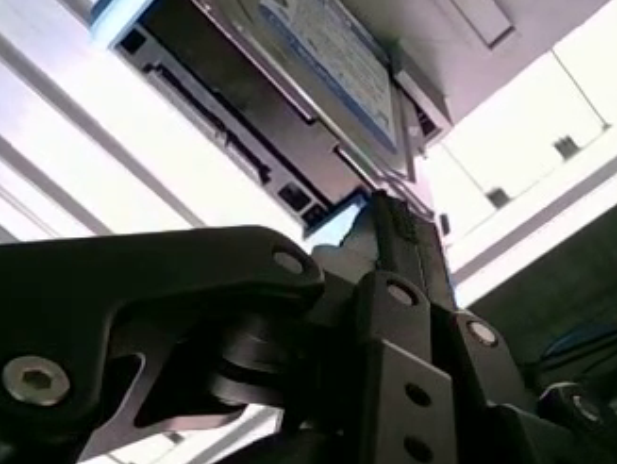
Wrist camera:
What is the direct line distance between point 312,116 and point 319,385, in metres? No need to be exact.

roughly 0.09 metres

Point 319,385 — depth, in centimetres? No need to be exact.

It's about 11 centimetres away.

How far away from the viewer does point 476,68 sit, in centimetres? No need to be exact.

33 centimetres, roughly.

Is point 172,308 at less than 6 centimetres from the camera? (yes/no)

No

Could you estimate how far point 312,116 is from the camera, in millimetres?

Somewhere near 187 millimetres.

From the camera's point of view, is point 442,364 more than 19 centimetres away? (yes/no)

No

